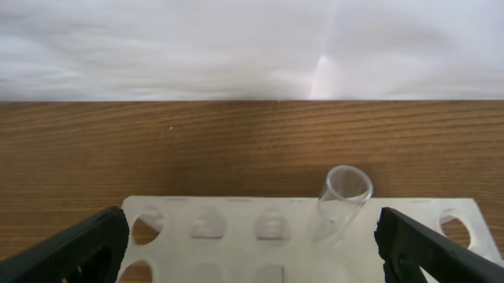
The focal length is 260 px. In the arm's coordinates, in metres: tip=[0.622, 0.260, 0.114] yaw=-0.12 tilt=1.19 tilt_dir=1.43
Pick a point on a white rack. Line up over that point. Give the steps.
White rack: at (236, 236)
Going straight down, the gripper lands at: (255, 241)
Gap right in the image: about -0.009 m
Gap up in the image: about 0.002 m
Image right, in the arm's axes = (cos(yaw), sin(yaw)) = (cos(-0.12), sin(-0.12)) = (0.993, -0.120)
Image up, in the arm's axes = (-sin(yaw), cos(yaw)) = (0.120, 0.993)
Move = gap right * image right + gap up * image up = -0.009 * (0.993, -0.120) + 0.002 * (0.120, 0.993) = (-0.009, 0.003) m
New position = tip + move = (0.622, 0.260) + (-0.009, 0.003) = (0.613, 0.263) m
Distance to move = sqrt((-0.009)^2 + 0.003^2) = 0.009 m
Lined up already (within 0.02 m)? 0.009 < 0.02, so yes
